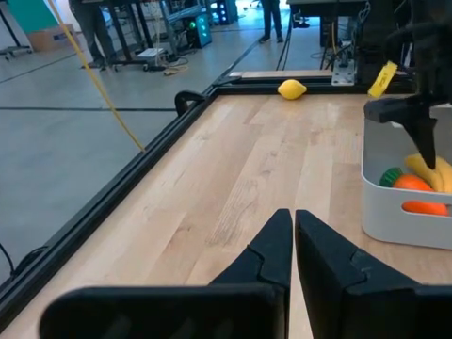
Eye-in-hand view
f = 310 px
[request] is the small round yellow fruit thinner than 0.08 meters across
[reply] yes
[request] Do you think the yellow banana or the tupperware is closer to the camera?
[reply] the tupperware
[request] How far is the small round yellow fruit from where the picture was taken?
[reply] 0.70 meters
